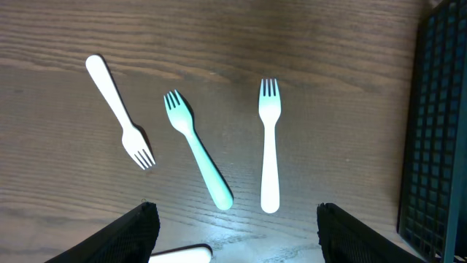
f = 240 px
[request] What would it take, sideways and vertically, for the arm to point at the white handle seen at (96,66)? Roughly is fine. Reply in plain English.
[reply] You'd go 177 mm left and 15 mm up.
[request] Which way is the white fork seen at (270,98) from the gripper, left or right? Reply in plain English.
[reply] right
